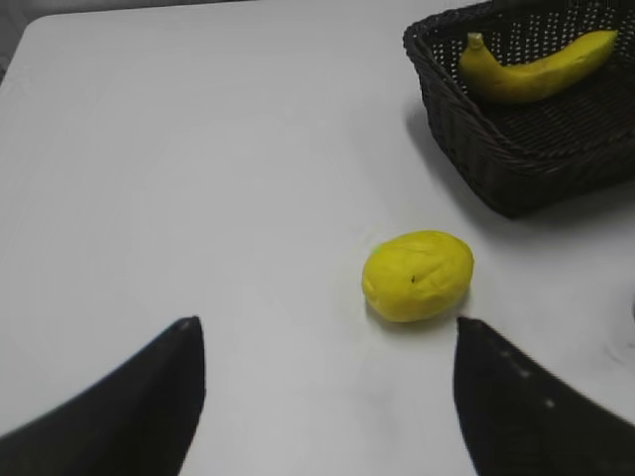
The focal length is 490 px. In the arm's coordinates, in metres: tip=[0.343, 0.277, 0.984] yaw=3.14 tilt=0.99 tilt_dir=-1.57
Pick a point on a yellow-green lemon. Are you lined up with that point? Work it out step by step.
Yellow-green lemon: pixel (418, 276)
Going straight down, the gripper lands: below the picture
Error right in the picture ~ 0.062 m
Error up in the picture ~ 0.123 m
Picture right, in the arm's axes = (cos(yaw), sin(yaw)) = (cos(3.14), sin(3.14)) = (-1.000, 0.002)
Picture up, in the arm's axes = (-sin(yaw), cos(yaw)) = (-0.002, -1.000)
Move = error right * picture right + error up * picture up = 0.062 * (-1.000, 0.002) + 0.123 * (-0.002, -1.000) = (-0.062, -0.123) m
New position = tip + move = (0.343, 0.277) + (-0.062, -0.123) = (0.281, 0.154) m
Distance to move = sqrt((-0.062)**2 + (-0.123)**2) = 0.138 m
Lined up (within 0.02 m)? 0.138 >= 0.02, so no
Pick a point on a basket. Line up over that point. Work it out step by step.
Basket: pixel (496, 159)
Going straight down, the gripper lands: below the picture
Error right in the picture ~ 0.120 m
Error up in the picture ~ 0.199 m
Picture right, in the arm's axes = (cos(yaw), sin(yaw)) = (cos(3.14), sin(3.14)) = (-1.000, 0.002)
Picture up, in the arm's axes = (-sin(yaw), cos(yaw)) = (-0.002, -1.000)
Move = error right * picture right + error up * picture up = 0.120 * (-1.000, 0.002) + 0.199 * (-0.002, -1.000) = (-0.120, -0.199) m
New position = tip + move = (0.343, 0.277) + (-0.120, -0.199) = (0.223, 0.078) m
Distance to move = sqrt((-0.120)**2 + (-0.199)**2) = 0.232 m
Lined up already (within 0.02 m)? 0.232 >= 0.02, so no
